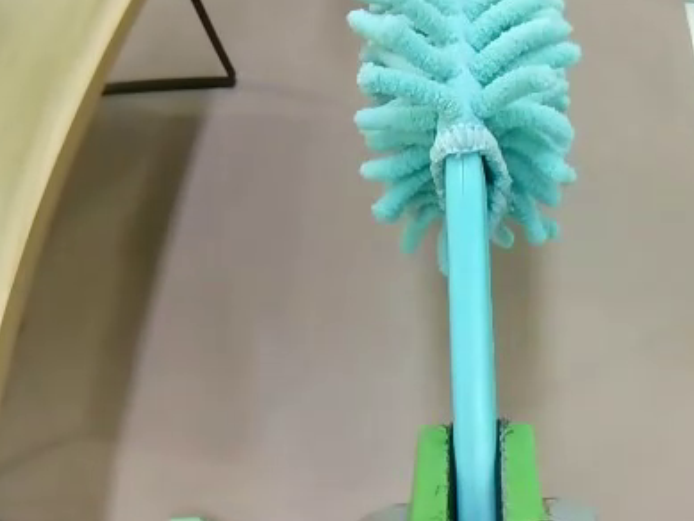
(1) Which has the larger depth value, the spot at [582, 339] or the spot at [325, 195]? Answer in a sentence.
Solution: Of the two, the spot at [582, 339] and the spot at [325, 195], the farther is the spot at [325, 195].
(2) Are the camera and the spot at [368, 195] more than 0.3 m apart? Write 1 for yes and 0 for no.
Solution: 1
(3) How far does the spot at [325, 74] lie from the point of view of this shot? Roughly is fine. Answer in a sentence.
Solution: In this image, the depth of the spot at [325, 74] is roughly 0.54 m.
(4) Can you measure the spot at [302, 363] to the spot at [368, 195]? Roughly is fine. Answer in a sentence.
Solution: The distance of the spot at [302, 363] from the spot at [368, 195] is about 0.13 m.
(5) What is the direct line distance between the spot at [141, 493] and the spot at [325, 74]? Roughly is fine. Answer in a sentence.
Solution: A string stretched from the spot at [141, 493] to the spot at [325, 74] would measure 0.36 m.
(6) Give me the range from the camera to the spot at [302, 363]. Roughly is fine. Answer in a sentence.
Solution: The spot at [302, 363] lies at roughly 0.43 m from the camera.
